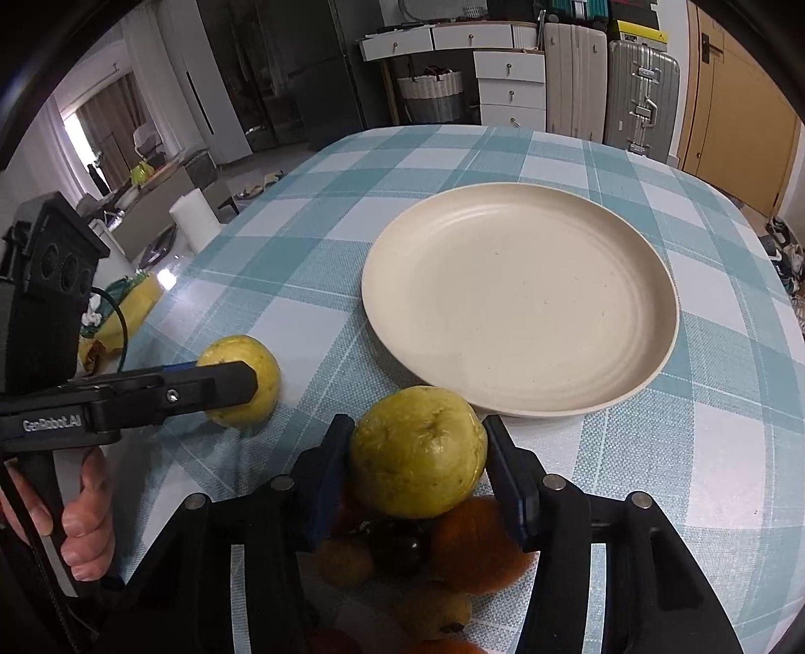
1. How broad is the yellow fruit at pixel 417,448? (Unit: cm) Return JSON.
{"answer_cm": 4.5}
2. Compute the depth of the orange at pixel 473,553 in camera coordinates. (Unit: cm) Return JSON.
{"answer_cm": 8.6}
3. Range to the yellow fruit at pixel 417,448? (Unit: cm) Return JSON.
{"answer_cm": 8.9}
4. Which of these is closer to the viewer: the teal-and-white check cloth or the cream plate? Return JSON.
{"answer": "cream plate"}
